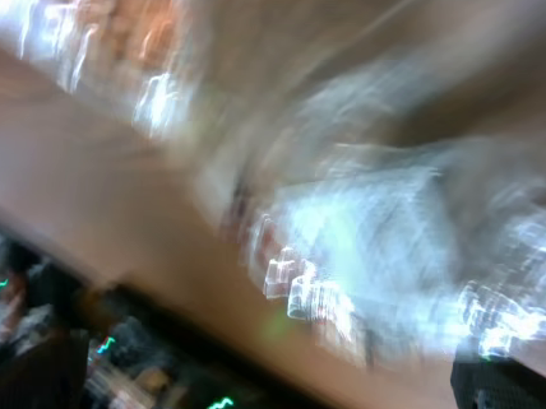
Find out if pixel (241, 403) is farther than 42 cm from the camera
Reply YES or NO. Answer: NO.
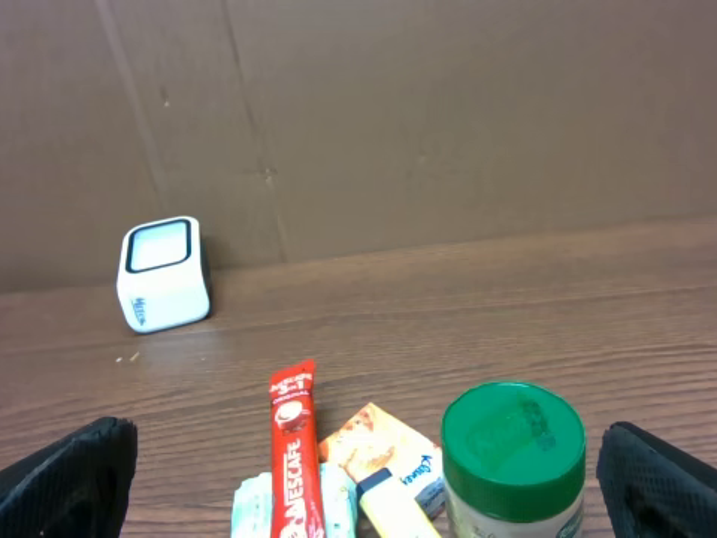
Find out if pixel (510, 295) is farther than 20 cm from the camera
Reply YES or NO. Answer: YES.
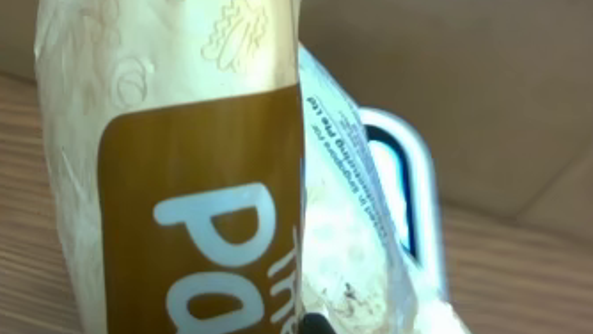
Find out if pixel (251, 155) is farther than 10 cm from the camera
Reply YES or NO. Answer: NO.
